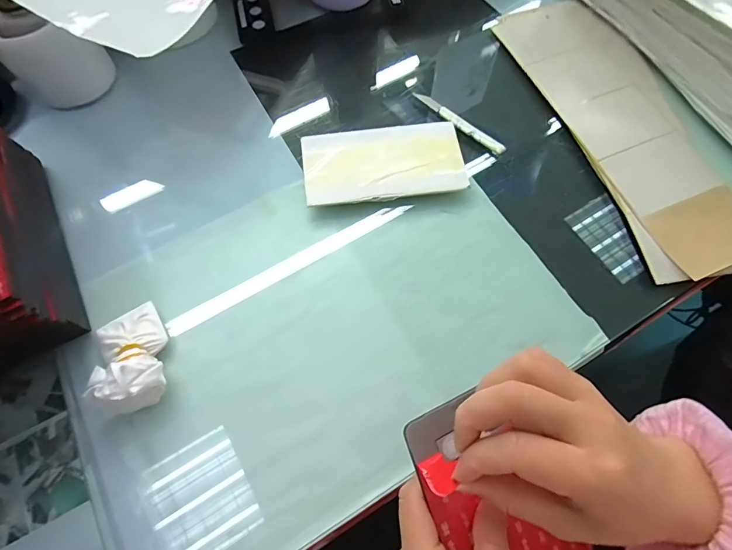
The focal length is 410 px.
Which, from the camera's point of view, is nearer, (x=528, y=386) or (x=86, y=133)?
(x=528, y=386)

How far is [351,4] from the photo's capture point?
0.465 meters

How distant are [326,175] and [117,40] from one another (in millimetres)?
192

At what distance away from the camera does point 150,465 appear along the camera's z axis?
0.297 m

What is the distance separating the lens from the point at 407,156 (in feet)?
1.246

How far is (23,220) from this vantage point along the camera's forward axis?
31.7cm

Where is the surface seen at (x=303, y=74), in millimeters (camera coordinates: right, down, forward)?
(-88, -281, 568)

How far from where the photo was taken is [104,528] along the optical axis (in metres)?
0.283

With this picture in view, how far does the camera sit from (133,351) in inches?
12.19

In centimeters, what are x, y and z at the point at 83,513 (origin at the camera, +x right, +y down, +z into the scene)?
(-20.0, 16.9, 28.7)

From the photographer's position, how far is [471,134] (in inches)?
15.79

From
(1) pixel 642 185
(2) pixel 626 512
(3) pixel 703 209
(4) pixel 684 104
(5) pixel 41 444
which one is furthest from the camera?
(1) pixel 642 185

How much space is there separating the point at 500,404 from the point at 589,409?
4.4 centimetres

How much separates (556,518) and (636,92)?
423 mm

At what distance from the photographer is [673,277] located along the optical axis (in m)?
0.338

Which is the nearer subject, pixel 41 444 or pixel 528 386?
pixel 528 386

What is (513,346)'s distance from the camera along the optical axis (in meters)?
0.331

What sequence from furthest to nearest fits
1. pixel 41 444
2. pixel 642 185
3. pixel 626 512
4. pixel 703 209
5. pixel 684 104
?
pixel 642 185 > pixel 684 104 > pixel 703 209 > pixel 41 444 > pixel 626 512

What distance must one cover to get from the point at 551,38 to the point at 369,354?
414 millimetres

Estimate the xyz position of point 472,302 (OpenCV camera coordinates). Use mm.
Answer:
(91, 23, 346)

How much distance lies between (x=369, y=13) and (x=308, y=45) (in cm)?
9.2

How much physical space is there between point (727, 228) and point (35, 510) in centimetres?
58.9
